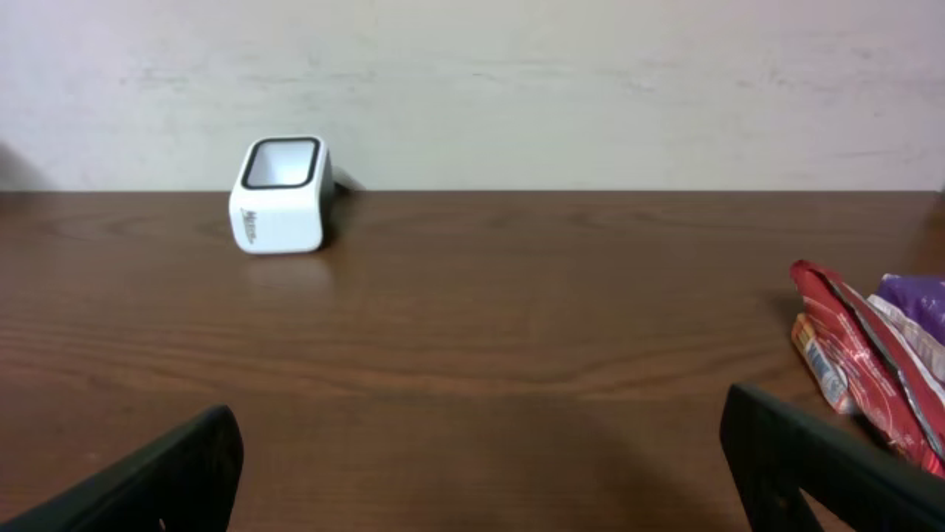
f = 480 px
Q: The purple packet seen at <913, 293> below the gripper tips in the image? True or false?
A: False.
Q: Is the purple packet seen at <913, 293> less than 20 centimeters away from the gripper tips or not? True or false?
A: False.
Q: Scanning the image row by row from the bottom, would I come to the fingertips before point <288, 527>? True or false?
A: False.
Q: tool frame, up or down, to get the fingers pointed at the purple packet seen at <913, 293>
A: Down.
